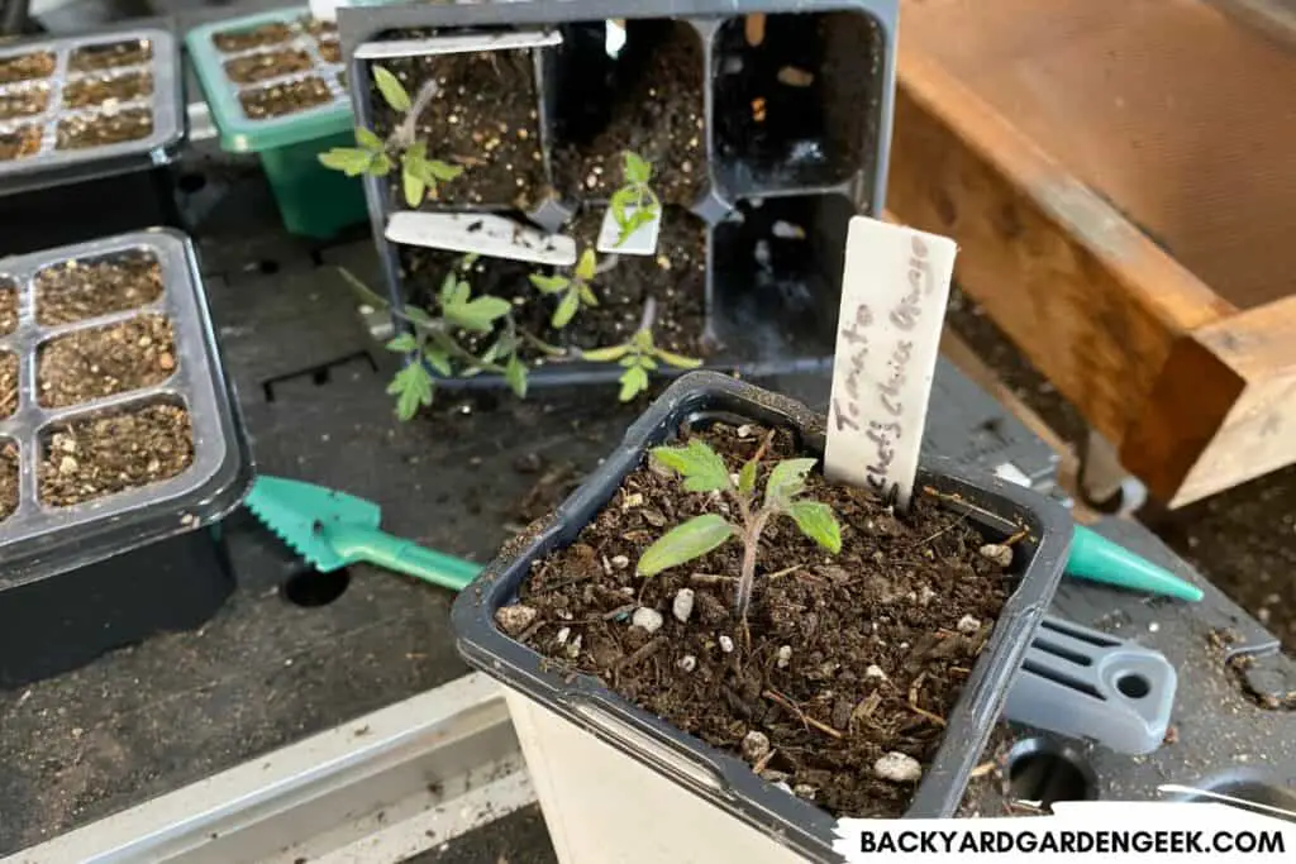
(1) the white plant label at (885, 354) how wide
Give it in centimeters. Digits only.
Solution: 1.9
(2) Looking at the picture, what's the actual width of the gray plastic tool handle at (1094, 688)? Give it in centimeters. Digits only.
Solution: 2.5
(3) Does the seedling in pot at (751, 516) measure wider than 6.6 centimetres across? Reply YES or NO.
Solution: NO
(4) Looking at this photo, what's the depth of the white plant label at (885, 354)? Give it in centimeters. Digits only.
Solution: 31.0
